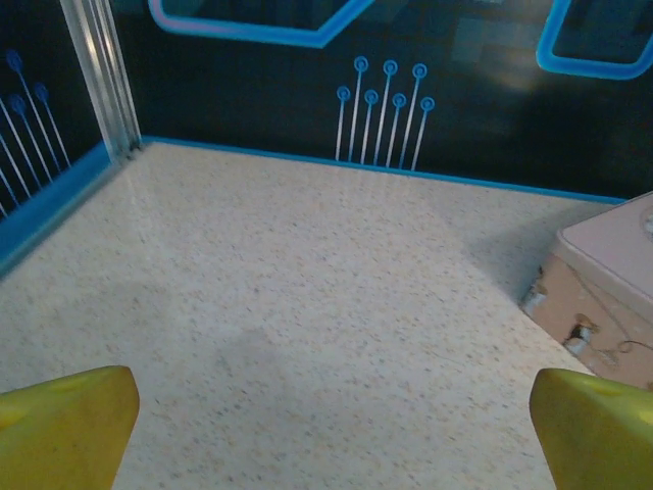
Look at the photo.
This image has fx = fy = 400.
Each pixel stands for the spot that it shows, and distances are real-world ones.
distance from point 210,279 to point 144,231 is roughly 4 inches
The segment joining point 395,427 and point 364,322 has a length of 4 inches.
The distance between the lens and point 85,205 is 17 inches.
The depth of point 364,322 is 13 inches.
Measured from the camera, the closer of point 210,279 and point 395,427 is point 395,427.
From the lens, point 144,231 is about 16 inches away.
